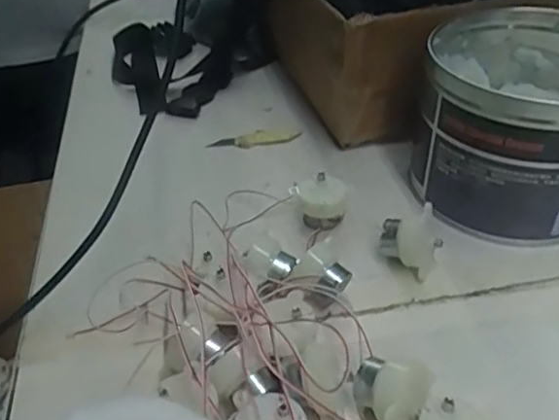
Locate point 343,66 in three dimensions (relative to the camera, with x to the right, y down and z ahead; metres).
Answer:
(0.045, -0.102, 0.419)

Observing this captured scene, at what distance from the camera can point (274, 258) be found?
13.16 inches

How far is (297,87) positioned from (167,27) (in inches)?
6.12

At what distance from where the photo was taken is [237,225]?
39.4 cm

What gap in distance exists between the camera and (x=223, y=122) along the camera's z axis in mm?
489

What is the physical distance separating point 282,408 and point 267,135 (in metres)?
0.260

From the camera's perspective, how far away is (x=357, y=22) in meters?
0.393

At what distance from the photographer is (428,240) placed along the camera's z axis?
1.188 ft

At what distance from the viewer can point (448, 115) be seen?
36.0 cm

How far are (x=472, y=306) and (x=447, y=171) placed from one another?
8.4 cm

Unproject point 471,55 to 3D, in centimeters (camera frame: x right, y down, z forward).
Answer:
(13.6, -11.0, 42.6)

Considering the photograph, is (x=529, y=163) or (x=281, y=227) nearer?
(x=529, y=163)

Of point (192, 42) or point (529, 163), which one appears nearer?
point (529, 163)

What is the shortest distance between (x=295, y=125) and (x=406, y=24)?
0.416 ft

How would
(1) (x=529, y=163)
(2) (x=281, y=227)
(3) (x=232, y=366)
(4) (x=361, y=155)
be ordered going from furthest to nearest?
1. (4) (x=361, y=155)
2. (2) (x=281, y=227)
3. (1) (x=529, y=163)
4. (3) (x=232, y=366)

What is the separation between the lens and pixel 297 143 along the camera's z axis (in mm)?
468

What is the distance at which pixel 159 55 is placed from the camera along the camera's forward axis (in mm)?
579

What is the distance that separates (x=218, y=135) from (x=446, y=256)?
0.208 meters

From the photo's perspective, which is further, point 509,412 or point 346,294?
point 346,294

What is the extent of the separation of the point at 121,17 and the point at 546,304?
0.508 meters

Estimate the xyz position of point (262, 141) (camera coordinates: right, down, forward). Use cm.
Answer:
(-1.4, -5.5, 47.1)

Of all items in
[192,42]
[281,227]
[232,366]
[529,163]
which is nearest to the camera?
[232,366]

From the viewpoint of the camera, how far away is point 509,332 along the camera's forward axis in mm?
329
